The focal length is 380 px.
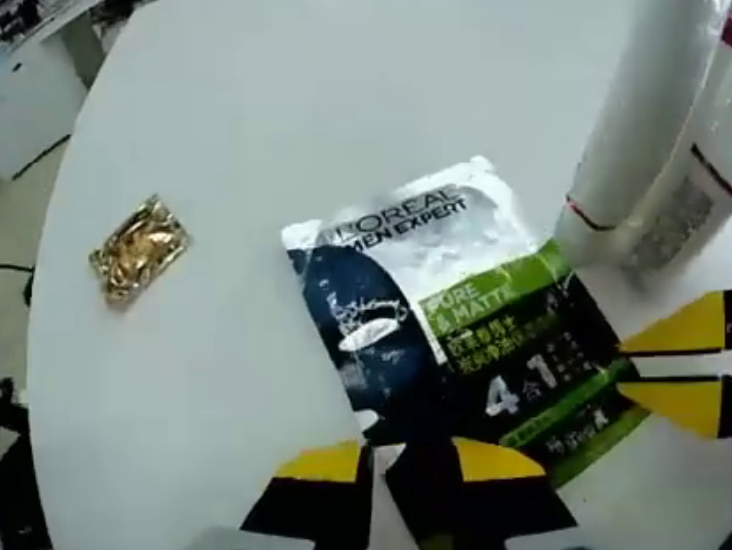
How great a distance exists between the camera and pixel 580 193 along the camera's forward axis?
135mm

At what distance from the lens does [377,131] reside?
22.4 cm

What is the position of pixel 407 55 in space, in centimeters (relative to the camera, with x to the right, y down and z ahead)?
(3.1, -18.5, 27.5)

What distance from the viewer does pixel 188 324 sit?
0.169 metres

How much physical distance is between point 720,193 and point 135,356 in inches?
10.46

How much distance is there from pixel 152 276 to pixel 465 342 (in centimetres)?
16.7

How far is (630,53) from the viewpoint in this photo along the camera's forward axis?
7.8 cm

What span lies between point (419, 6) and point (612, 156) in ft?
1.153

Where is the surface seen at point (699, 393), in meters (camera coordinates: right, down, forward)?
(0.112, 0.042, 0.084)

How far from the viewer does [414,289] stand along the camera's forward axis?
163mm

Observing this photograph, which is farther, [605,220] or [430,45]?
[430,45]

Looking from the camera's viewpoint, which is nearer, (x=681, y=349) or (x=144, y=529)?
(x=681, y=349)

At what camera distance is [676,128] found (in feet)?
0.286

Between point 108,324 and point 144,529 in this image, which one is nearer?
point 144,529

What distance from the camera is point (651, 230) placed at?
12.9 centimetres

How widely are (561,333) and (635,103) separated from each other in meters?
0.101

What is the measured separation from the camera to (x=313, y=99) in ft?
0.820

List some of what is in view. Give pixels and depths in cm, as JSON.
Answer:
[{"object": "round white table", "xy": [262, 89], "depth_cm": 26.8}, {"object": "small gold foil packet", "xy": [138, 246], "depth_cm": 19.5}]
